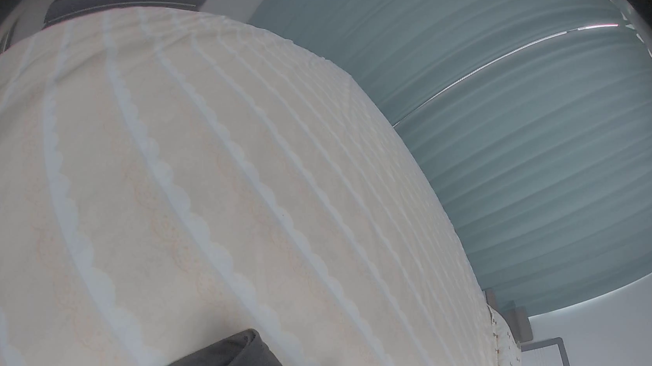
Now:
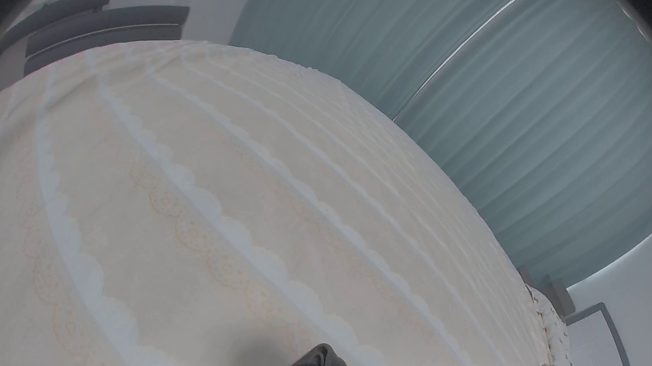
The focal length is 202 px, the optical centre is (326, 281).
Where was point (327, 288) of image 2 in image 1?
[264, 282]
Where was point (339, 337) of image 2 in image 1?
[266, 323]
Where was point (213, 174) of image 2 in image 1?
[189, 173]
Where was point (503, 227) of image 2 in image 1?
[477, 248]
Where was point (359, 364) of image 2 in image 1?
[278, 346]
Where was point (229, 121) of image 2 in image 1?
[216, 117]
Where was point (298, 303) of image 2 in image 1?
[237, 291]
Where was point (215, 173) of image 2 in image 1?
[191, 172]
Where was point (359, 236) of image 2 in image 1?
[307, 242]
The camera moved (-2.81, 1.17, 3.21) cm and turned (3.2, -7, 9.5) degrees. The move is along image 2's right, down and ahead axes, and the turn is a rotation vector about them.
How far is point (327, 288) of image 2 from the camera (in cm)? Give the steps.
In image 1: (264, 282)
Lens distortion: small
With the camera's turn undone = (264, 282) rotated by (-3.2, 7, -9.5) degrees = (292, 301)
Shift in x = 292 - 327 = -35 px
Pixels from centre = 292 - 326 = -34 px
Depth = (focal length · move right - pixels from centre · move ahead) / shift = (202 · (-2.81) - (-34) · 3.21) / (-35) = (-567.62 - (-109.14)) / (-35) = -458.48 / (-35) = 13.1 cm
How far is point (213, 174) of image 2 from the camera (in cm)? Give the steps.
In image 1: (189, 173)
Lens distortion: too large to triangulate
Depth ≈ 11.8 cm
